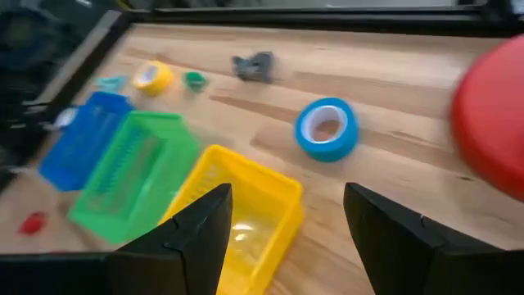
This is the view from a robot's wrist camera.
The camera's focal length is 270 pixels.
1. How wide does the blue tape roll measure?
Options: 4.5 inches | 1.3 inches | 2.4 inches
2.4 inches
2. Guess how far the yellow bin is from the lens.
Options: 15.5 inches | 10.7 inches
10.7 inches
3. Give the 3D distance separating the yellow bin at (x=268, y=211) and the blue tape roll at (x=330, y=109).
Options: 7.1 inches | 4.8 inches
4.8 inches
4. Looking at this photo, what's the depth of the blue tape roll?
Options: 17.5 inches | 29.1 inches | 10.5 inches
10.5 inches
